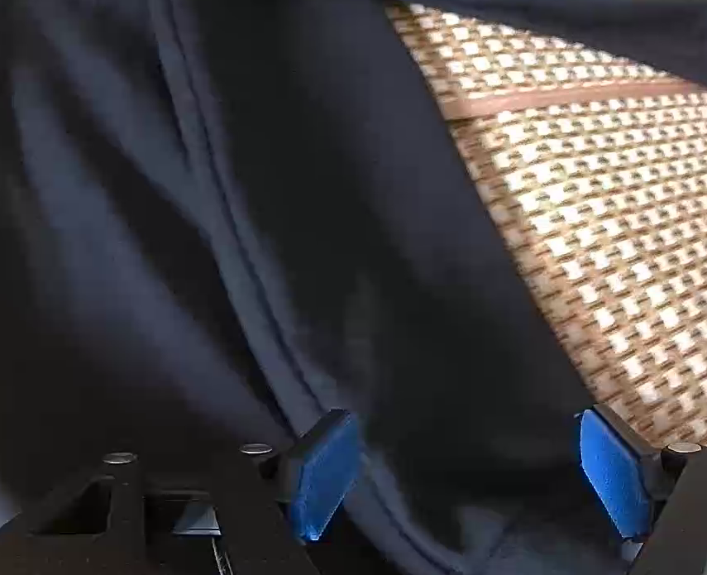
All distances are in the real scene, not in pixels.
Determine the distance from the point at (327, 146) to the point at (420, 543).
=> 16.1 cm
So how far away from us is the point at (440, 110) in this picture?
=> 29.1 cm
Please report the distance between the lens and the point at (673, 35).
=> 40.1 cm
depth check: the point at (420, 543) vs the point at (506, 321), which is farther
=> The point at (506, 321)
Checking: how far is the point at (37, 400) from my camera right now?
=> 17.7 cm
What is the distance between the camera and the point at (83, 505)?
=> 8.6 cm
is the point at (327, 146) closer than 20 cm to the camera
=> No
